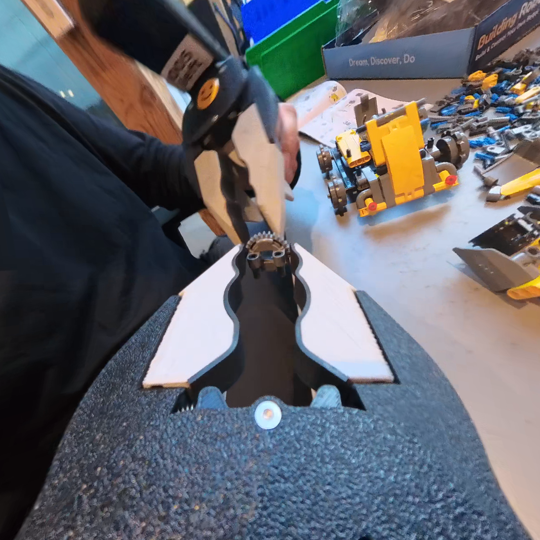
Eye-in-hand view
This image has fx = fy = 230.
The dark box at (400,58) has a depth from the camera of 37.0 centimeters.
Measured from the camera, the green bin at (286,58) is 52.2 centimeters away.
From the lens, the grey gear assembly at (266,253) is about 14.5 centimeters away.
